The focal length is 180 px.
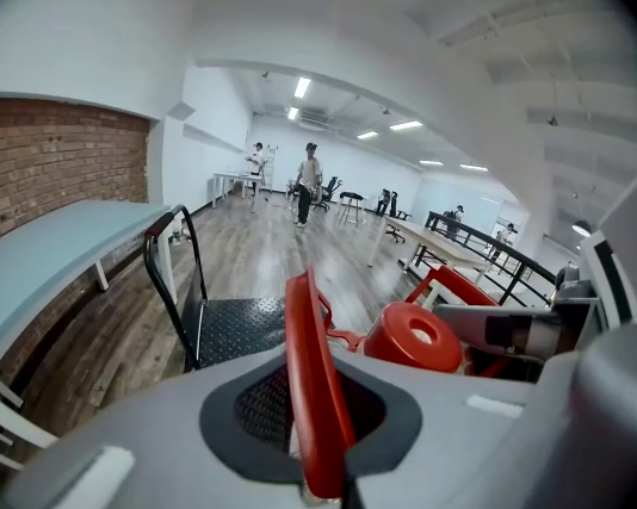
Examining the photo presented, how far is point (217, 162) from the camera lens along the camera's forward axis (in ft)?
11.144

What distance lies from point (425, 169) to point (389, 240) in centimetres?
473.2

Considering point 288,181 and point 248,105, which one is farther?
point 288,181

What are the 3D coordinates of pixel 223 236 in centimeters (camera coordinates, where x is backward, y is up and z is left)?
(-226.6, 25.4, 130.3)

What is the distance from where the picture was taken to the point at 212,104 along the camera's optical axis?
2.190 metres

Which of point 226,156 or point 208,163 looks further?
point 226,156

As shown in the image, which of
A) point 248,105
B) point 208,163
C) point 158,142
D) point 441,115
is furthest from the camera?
point 248,105

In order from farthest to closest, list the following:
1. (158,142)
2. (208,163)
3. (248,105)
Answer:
(248,105) → (208,163) → (158,142)

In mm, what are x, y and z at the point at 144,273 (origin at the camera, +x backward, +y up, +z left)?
(-1195, -165, 1558)

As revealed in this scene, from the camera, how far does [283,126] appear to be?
215.96 inches

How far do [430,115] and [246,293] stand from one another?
114.75 inches

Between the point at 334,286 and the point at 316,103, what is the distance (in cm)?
570.4

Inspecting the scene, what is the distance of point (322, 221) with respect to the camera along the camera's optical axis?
4.365m

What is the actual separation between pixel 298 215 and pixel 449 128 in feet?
9.122

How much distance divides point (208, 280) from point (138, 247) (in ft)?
3.084

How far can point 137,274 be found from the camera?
1.151m

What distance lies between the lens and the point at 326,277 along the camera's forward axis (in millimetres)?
2003

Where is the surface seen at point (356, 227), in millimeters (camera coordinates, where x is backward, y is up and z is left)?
(-4588, 710, -974)

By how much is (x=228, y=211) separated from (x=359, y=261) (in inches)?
106.23

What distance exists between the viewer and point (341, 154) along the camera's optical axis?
6177 millimetres

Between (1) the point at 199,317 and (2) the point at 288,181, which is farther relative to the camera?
(2) the point at 288,181

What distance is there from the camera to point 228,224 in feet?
8.877

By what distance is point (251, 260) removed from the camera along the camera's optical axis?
190.8 cm
